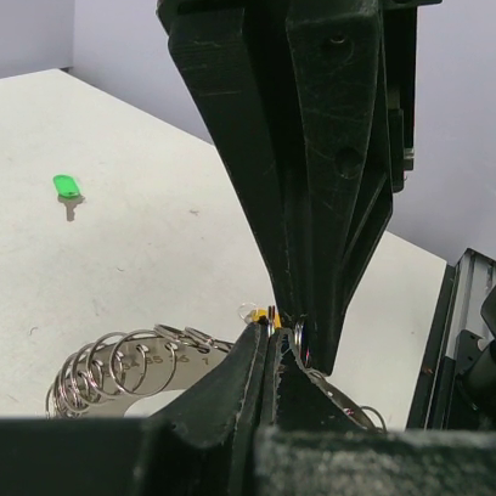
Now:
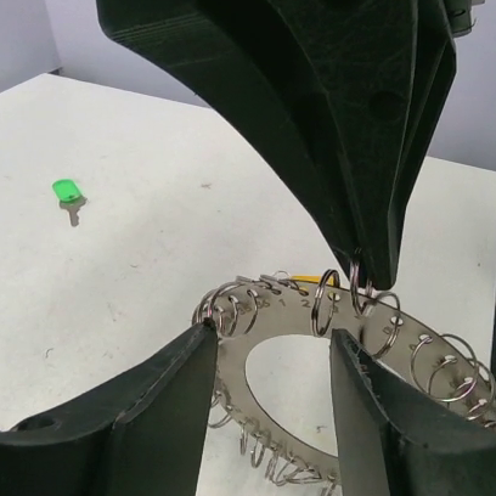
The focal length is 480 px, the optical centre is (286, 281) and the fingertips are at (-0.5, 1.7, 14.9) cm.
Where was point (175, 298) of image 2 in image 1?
[154, 307]
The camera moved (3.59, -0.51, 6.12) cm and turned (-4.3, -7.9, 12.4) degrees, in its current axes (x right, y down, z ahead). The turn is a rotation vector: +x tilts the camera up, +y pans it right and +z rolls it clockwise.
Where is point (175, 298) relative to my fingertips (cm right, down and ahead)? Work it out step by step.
Match in image 1: (154, 307)
Lens distortion: small
With the camera's turn undone = (154, 307) rotated by (4.3, 7.9, -12.4) degrees = (227, 291)
Shift in x = 227 − 175 = 52 px
Pixels from centre = 227 − 286 = -59 px
Depth = (focal length × move right − pixels from centre × move ahead) ÷ shift = (480 × 3.59 − (-59) × 6.12) ÷ 52 = (1723.2 − (-361.08)) ÷ 52 = 2084.28 ÷ 52 = 40.1 cm
Right of the camera = (x − centre x) × depth ÷ focal length = (175 − 286) × 40.1 ÷ 480 = -9.3 cm
Down from the camera = (y − centre y) × depth ÷ focal length = (298 − 281) × 40.1 ÷ 480 = 1.4 cm
Offset = (right, down, depth) − fingertips = (-9.3, 1.4, 40.1) − (-0.5, 1.7, 14.9) = (-8.8, -0.3, 25.2) cm
Between the fingers? no
